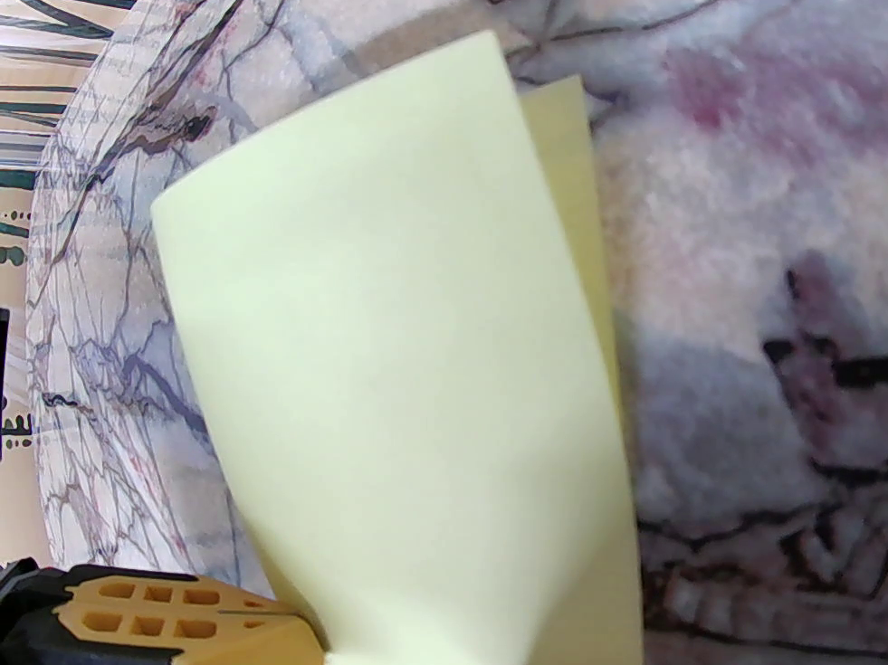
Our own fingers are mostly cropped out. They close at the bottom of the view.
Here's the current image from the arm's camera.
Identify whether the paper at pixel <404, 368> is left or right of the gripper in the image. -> left
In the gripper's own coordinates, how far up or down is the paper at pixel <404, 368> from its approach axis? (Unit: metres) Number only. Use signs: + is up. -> 0.037
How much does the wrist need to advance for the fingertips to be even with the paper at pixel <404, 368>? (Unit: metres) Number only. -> 0.028
